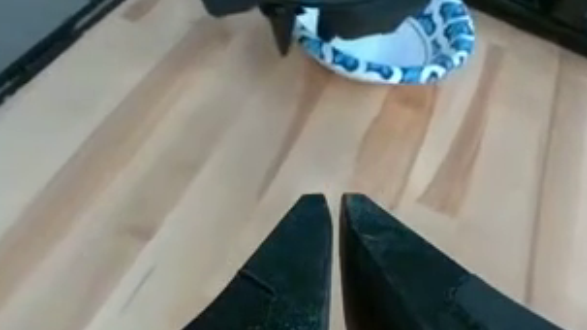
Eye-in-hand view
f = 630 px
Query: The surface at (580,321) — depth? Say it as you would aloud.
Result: Forty-three centimetres
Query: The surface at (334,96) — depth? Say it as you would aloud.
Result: Fifty-two centimetres
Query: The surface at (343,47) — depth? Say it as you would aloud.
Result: Fifty-five centimetres
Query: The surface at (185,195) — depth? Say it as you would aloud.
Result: Forty-two centimetres
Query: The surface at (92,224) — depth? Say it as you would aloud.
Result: Thirty-nine centimetres
